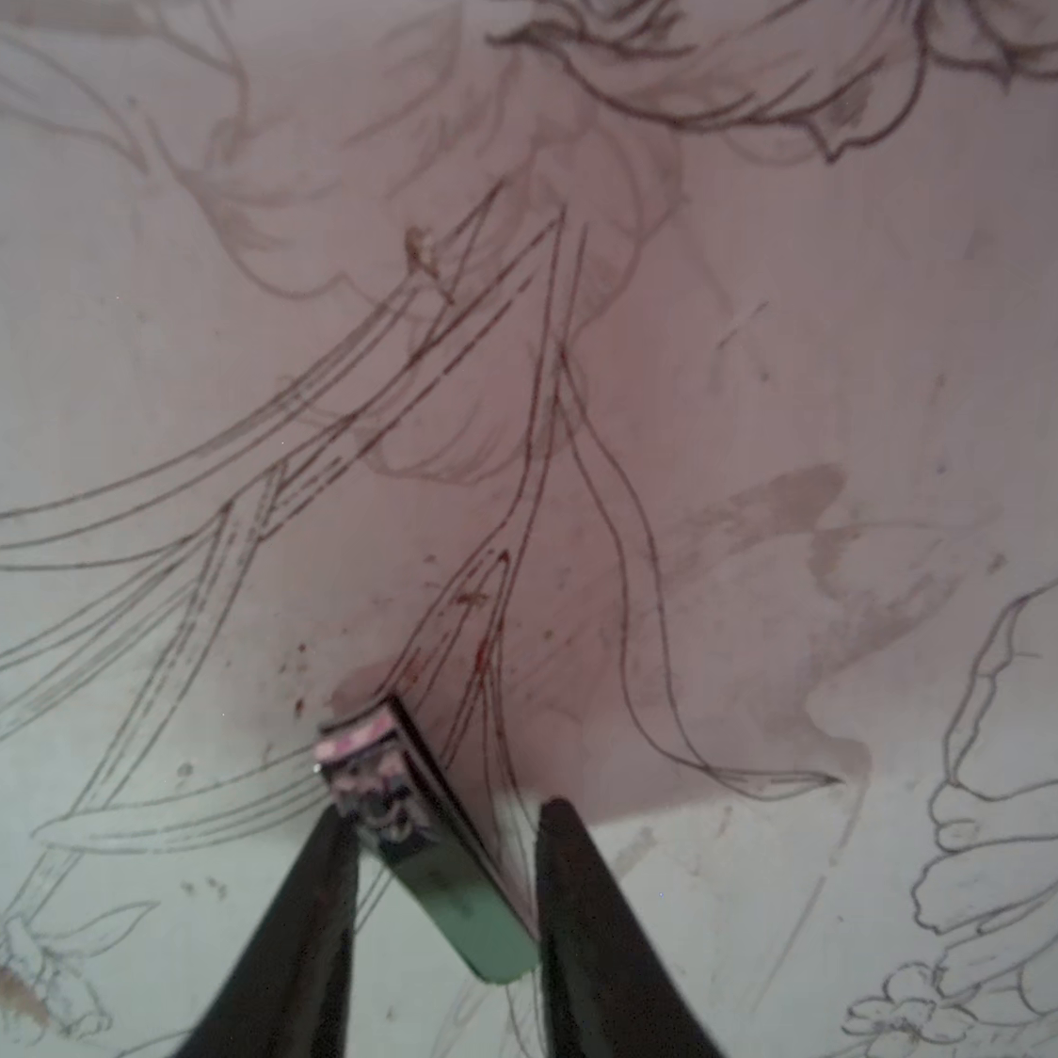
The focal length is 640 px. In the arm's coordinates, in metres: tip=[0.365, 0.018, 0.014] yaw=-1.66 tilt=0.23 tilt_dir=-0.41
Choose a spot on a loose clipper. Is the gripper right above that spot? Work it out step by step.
Loose clipper: at (438, 873)
Going straight down, the gripper lands at: (452, 843)
Error right in the picture ~ -0.003 m
Error up in the picture ~ 0.001 m
Picture right, in the arm's axes = (cos(yaw), sin(yaw)) = (cos(-1.66), sin(-1.66)) = (-0.089, -0.996)
Picture up, in the arm's axes = (-sin(yaw), cos(yaw)) = (0.996, -0.089)
Move = error right * picture right + error up * picture up = -0.003 * (-0.089, -0.996) + 0.001 * (0.996, -0.089) = (0.001, 0.003) m
Goal = tip + move = (0.365, 0.018) + (0.001, 0.003) = (0.366, 0.021) m
Distance to move = sqrt(0.001**2 + 0.003**2) = 0.003 m
Lined up (within 0.02 m)? 0.003 < 0.02, so yes
